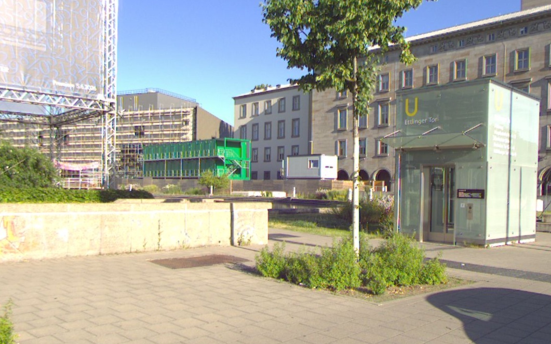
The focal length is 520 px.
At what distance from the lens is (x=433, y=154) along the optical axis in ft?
47.8

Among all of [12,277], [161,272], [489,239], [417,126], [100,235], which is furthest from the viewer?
[417,126]

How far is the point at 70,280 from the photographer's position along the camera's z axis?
689cm

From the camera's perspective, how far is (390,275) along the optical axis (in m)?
7.47

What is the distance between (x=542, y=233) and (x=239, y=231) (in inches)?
437

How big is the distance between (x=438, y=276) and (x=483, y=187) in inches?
247

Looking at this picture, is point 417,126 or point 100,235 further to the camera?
point 417,126

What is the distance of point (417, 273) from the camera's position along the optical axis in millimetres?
7722

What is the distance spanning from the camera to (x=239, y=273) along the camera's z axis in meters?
7.89

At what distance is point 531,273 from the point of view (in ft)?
29.3

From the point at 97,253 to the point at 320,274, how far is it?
4.38 metres

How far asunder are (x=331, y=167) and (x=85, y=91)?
49.6 m

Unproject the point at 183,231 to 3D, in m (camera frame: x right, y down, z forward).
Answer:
(-1.90, 1.19, 10.53)

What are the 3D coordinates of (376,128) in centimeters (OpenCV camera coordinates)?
(1363, -567, 7055)

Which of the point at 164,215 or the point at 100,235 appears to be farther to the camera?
the point at 164,215

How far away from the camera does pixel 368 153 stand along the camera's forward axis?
234ft

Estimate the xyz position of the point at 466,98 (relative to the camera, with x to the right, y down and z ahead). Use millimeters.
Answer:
(5068, -1870, 13928)

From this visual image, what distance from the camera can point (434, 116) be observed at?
47.6 feet

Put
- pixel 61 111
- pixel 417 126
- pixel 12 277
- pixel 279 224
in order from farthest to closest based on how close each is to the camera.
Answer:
pixel 61 111 > pixel 279 224 > pixel 417 126 > pixel 12 277

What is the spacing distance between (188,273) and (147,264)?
1.02m

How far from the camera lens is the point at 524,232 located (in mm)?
14801

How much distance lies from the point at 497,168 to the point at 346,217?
6.77 m

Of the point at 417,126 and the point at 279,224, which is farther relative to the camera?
the point at 279,224
